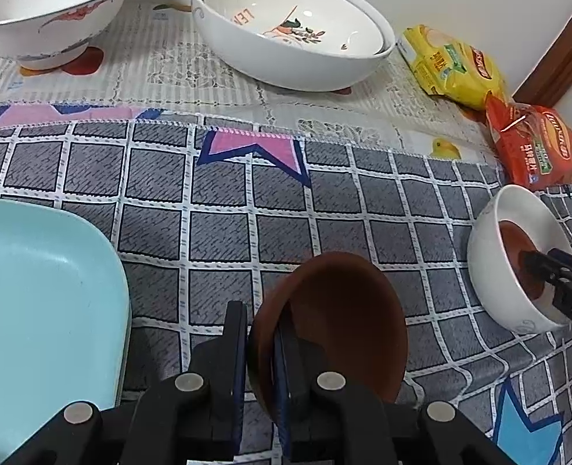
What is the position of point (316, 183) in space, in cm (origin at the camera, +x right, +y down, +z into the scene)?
(2.2, -3.5, 25.6)

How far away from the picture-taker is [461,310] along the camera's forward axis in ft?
0.809

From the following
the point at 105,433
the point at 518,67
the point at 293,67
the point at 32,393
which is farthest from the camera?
the point at 518,67

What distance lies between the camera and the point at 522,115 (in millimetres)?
324

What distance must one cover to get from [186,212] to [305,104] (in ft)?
0.485

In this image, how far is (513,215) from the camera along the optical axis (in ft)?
0.871

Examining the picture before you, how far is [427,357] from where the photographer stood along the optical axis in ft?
0.704

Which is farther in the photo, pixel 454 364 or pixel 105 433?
pixel 454 364

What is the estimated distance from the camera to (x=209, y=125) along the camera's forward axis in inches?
9.51

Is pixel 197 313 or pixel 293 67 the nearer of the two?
pixel 197 313

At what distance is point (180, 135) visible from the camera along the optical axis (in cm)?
22.7

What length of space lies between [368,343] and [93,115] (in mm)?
223

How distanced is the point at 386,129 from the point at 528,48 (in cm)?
45.3

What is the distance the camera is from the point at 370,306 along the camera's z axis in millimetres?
132

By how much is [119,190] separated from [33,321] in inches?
3.87

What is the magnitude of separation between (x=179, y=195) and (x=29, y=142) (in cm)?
11.0

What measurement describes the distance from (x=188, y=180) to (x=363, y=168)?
0.136 m

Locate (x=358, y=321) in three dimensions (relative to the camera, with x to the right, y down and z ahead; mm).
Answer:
(28, 34, 132)

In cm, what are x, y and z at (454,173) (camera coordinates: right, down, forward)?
(16.3, -5.5, 31.4)

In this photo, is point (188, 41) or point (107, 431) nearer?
point (107, 431)

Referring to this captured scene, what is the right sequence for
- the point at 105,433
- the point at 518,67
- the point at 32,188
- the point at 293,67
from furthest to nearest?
1. the point at 518,67
2. the point at 293,67
3. the point at 32,188
4. the point at 105,433

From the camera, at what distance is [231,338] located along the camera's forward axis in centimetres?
9.4

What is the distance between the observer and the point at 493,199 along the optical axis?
0.234 meters
